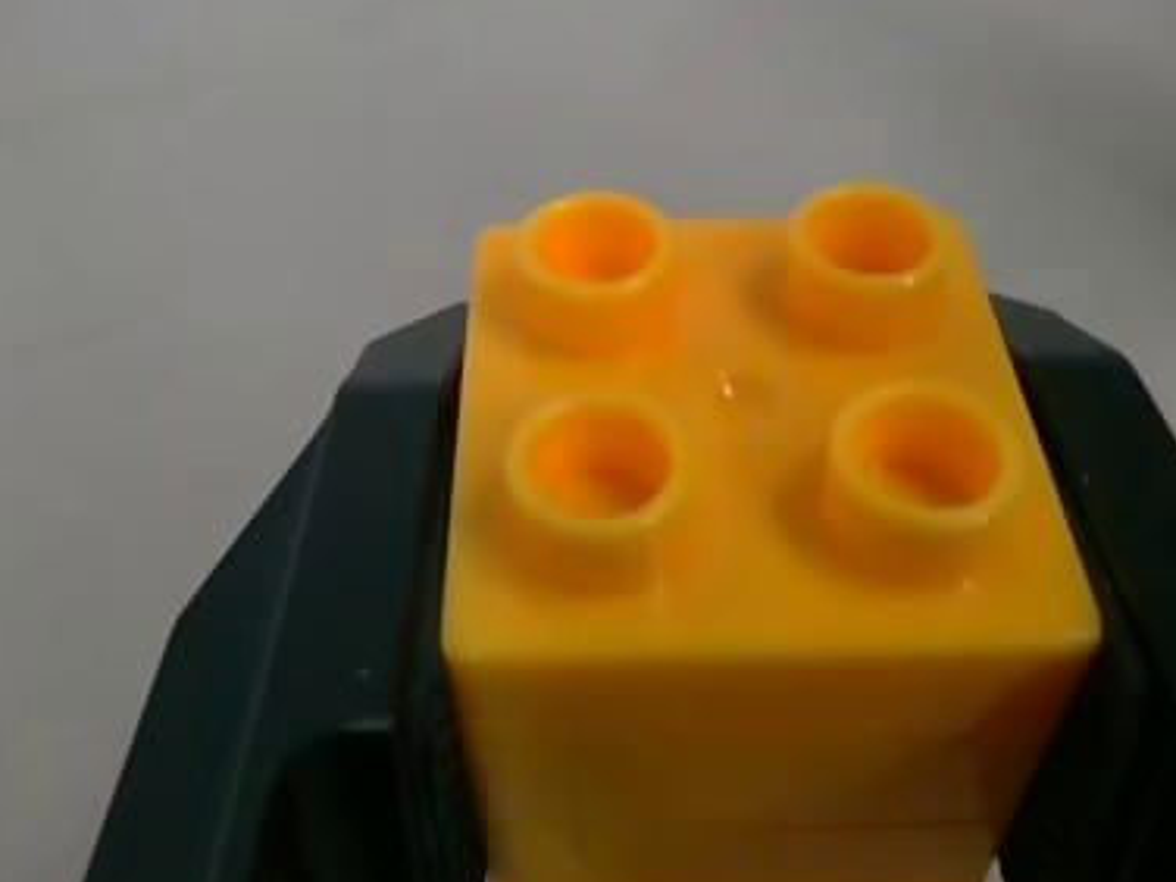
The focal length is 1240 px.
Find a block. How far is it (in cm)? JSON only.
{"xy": [770, 630], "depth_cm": 6.0}
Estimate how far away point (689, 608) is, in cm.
6.0
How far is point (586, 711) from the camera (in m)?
0.062
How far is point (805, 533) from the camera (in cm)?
6.3
